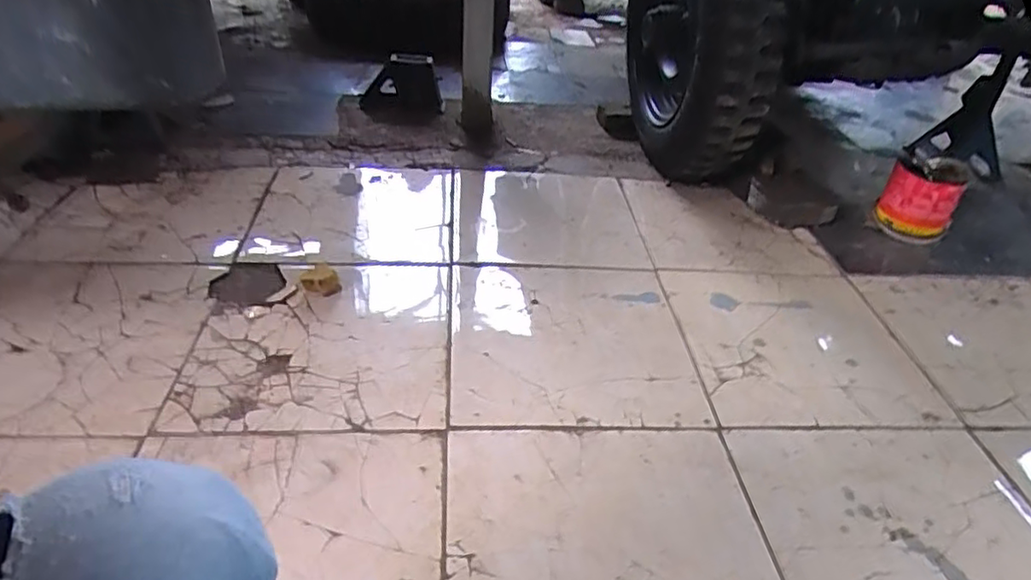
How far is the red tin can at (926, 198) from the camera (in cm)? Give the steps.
Opposite edges: (940, 156), (903, 242)
True span ≈ 21.4 cm
Span in the image = √((940 - 903)² + (242 - 156)²) = 94 px
Focal length ≈ 630 px
Depth = focal length × true span / span in the image = 630 × 21.4 / 94 = 143.4 cm
